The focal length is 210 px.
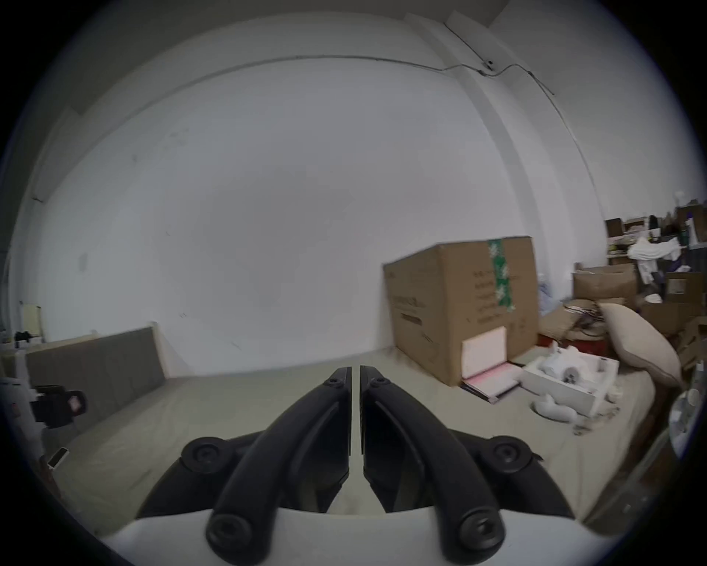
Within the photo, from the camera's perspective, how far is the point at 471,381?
1.949ft

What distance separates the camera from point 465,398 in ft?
1.714

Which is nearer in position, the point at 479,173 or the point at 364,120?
the point at 364,120

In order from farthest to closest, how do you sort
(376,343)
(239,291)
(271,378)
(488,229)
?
(488,229) → (376,343) → (239,291) → (271,378)

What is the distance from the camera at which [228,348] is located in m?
1.040

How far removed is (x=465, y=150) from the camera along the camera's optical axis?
139.0 cm

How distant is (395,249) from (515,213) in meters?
1.316

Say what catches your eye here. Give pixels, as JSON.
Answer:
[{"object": "beige pillow", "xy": [639, 340]}]

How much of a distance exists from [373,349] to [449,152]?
1.594m

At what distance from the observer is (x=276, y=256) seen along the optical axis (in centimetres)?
112.4

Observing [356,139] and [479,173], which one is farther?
[479,173]

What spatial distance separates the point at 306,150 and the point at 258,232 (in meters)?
0.643

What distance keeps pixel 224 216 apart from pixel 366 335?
3.669 feet

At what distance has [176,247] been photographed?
100.8 centimetres

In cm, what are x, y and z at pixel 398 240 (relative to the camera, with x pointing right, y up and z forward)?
(27.6, 26.6, 124.8)

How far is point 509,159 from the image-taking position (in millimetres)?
1497

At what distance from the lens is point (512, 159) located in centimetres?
148.0

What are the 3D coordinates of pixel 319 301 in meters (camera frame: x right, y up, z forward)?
(-0.191, -0.099, 1.152)
